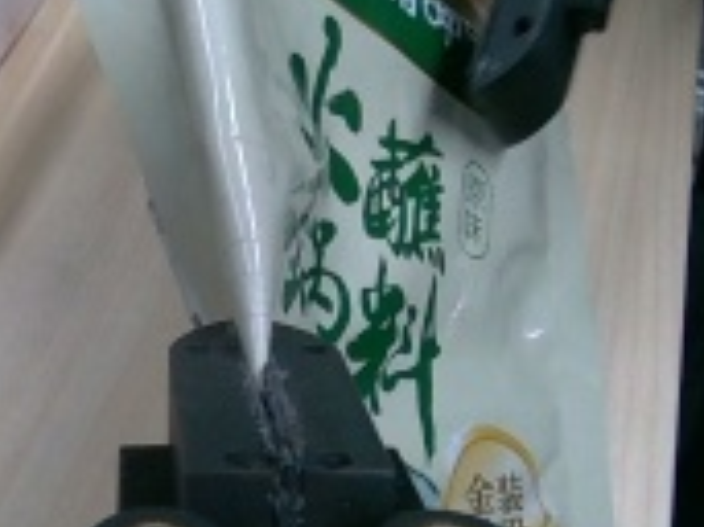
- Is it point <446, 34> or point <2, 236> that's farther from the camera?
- point <2, 236>
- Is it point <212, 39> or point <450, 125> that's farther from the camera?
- point <450, 125>
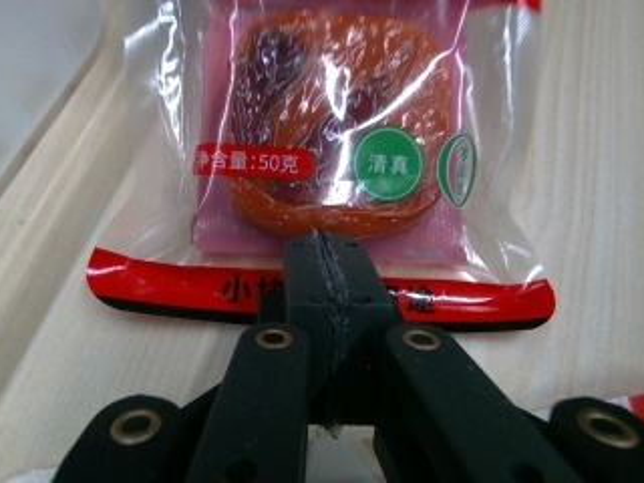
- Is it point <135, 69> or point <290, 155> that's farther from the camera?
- point <135, 69>
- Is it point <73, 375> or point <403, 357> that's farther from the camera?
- point <73, 375>
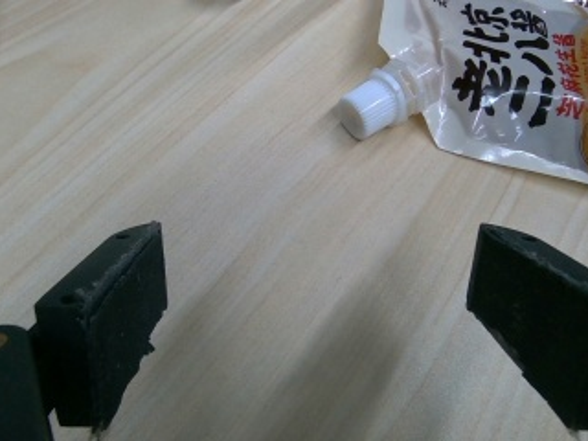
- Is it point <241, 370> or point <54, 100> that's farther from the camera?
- point <54, 100>
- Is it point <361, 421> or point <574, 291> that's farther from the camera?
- point <361, 421>
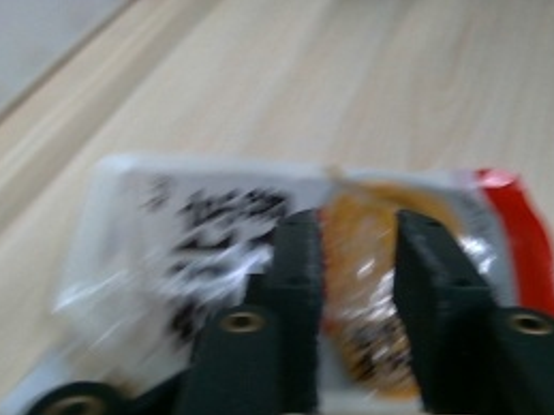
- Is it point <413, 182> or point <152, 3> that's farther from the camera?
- point <152, 3>
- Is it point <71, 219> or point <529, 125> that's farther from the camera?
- point <529, 125>
